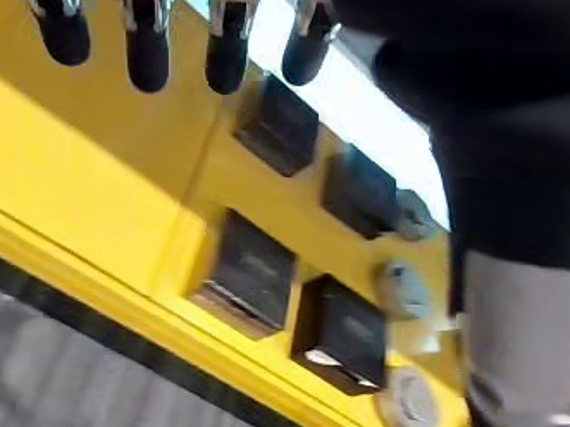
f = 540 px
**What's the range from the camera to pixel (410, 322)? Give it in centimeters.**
75.0 cm

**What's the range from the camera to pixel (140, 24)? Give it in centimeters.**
14.9 cm

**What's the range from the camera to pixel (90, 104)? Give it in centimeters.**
54.3 cm

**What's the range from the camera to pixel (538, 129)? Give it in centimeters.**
5.9 cm

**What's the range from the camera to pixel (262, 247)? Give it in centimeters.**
58.3 cm

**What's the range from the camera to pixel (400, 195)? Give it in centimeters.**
84.2 cm

